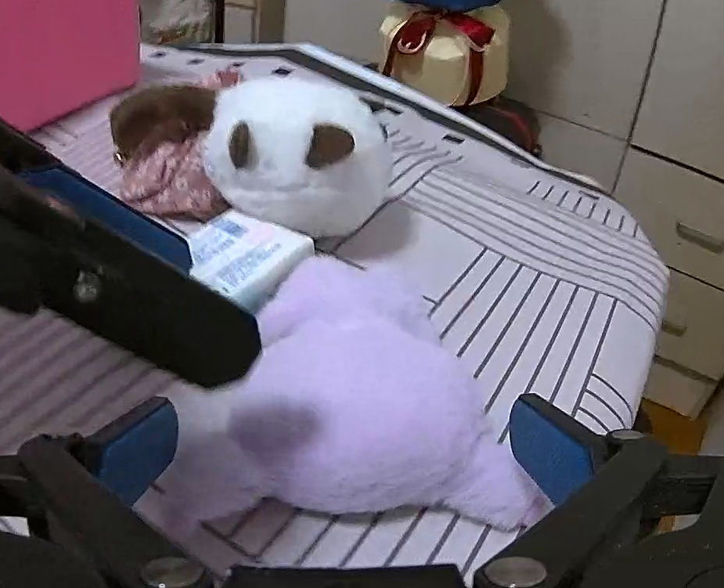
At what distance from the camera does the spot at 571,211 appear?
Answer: about 33cm
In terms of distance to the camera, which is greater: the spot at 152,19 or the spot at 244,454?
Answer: the spot at 152,19
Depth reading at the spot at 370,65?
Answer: about 97cm
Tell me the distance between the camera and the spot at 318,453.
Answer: about 15cm
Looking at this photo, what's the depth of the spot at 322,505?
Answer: about 15cm
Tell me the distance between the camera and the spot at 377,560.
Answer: about 15cm
